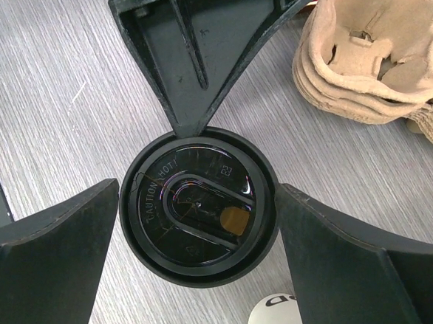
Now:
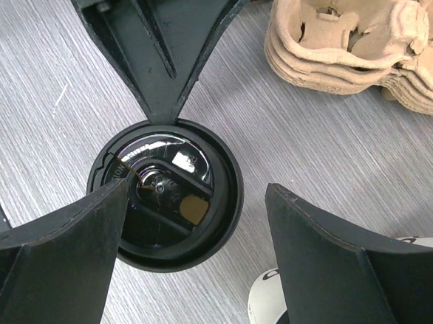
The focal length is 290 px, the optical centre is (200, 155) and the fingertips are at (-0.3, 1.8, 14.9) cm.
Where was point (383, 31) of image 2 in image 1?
[419, 63]
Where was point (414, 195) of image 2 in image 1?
[430, 234]
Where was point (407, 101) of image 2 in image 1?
out of view
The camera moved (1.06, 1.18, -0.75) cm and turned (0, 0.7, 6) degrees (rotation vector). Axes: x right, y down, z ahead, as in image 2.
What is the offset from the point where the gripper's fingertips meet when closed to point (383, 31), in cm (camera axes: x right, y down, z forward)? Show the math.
Match in image 1: (419, 63)
Lens distortion: small
With the camera's turn undone = (419, 63) rotated by (0, -0.7, -6) degrees = (403, 42)
Disparity in x = 403 − 383 = 20 px
Pixels from centre = 403 − 200 = 203 px
Depth = (focal length × move right − pixels from centre × move ahead) ÷ disparity = (290 × 1.06 − 203 × (-0.75)) ÷ 20 = (307.4 − (-152.25)) ÷ 20 = 459.65 ÷ 20 = 23.0 cm
Right of the camera ≈ 14.7 cm
Down from the camera ≈ -9.9 cm
From the fingertips = (right, down, depth) − fingertips = (14.7, -9.9, 23.0) − (-0.3, 1.8, 14.9) = (15.0, -11.7, 8.1) cm
Between the fingers? no
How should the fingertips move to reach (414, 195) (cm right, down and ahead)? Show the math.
Match in image 1: (430, 234)
Lens distortion: small
With the camera's turn undone = (430, 234) rotated by (0, -0.7, -6) degrees = (431, 209)
Disparity in x = 431 − 414 = 17 px
Pixels from centre = 431 − 200 = 231 px
Depth = (focal length × move right − pixels from centre × move ahead) ÷ disparity = (290 × 1.06 − 231 × (-0.75)) ÷ 17 = (307.4 − (-173.25)) ÷ 17 = 480.65 ÷ 17 = 28.3 cm
Right of the camera ≈ 21.2 cm
Down from the camera ≈ 4.0 cm
From the fingertips = (right, down, depth) − fingertips = (21.2, 4.0, 28.3) − (-0.3, 1.8, 14.9) = (21.5, 2.2, 13.4) cm
Between the fingers? no
